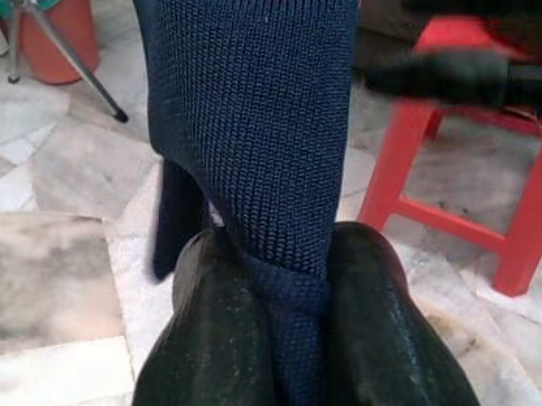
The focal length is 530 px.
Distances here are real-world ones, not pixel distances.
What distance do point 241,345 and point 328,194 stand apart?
0.026 m

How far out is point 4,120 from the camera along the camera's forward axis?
121.1 cm

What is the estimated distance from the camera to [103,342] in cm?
89.3

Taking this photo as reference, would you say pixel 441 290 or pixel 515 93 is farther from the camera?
pixel 441 290

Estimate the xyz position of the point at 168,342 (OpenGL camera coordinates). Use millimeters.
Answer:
(-13, -17, -65)

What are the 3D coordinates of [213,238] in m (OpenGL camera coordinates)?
(-0.009, -0.006, -0.080)

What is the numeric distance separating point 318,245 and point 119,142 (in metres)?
1.159

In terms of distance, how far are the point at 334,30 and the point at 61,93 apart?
1.323 meters

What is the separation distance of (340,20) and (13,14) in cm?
123.6

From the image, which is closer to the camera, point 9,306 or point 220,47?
point 220,47

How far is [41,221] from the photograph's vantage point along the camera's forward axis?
1041mm

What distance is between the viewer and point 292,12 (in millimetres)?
79

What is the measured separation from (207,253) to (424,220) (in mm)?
910

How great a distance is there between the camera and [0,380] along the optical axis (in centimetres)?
84.9

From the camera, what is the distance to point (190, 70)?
0.261ft

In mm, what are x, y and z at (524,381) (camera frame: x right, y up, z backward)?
(417, -296, -877)

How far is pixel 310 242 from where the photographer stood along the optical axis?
72mm

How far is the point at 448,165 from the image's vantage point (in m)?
1.151

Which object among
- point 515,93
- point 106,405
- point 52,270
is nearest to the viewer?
point 515,93

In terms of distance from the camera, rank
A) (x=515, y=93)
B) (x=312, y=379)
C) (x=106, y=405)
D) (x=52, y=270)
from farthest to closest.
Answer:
(x=52, y=270) > (x=106, y=405) > (x=515, y=93) > (x=312, y=379)

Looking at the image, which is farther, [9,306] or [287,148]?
[9,306]

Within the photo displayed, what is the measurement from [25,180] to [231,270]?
1.159 m

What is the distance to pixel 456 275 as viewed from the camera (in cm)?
99.7
